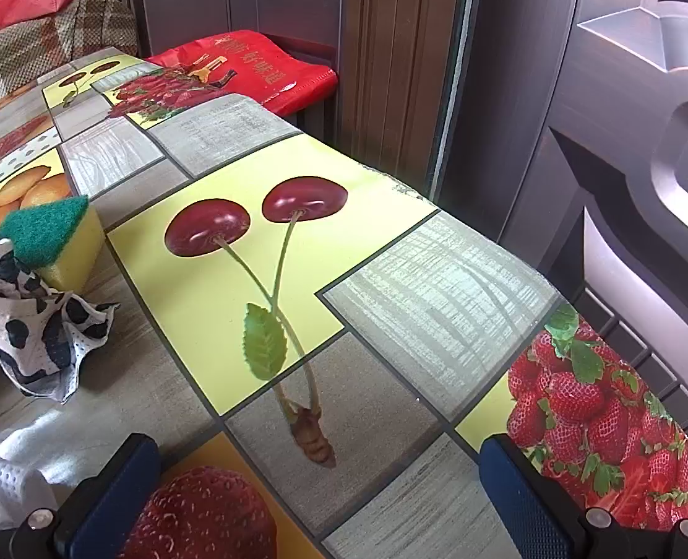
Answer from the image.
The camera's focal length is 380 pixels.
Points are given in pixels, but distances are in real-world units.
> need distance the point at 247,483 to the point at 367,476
Estimated: 3.5 cm.
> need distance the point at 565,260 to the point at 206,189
Estimated: 39.5 cm.
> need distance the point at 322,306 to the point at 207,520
Estimated: 8.3 cm.
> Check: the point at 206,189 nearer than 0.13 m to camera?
no
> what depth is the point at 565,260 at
Around 39.8 cm.
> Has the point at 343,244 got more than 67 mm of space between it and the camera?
yes
